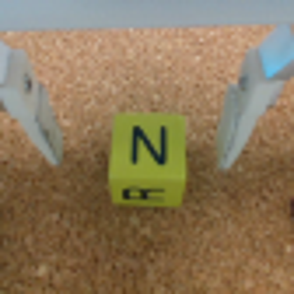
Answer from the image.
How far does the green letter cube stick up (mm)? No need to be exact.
35 millimetres.
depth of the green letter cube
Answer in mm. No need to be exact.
167 millimetres.
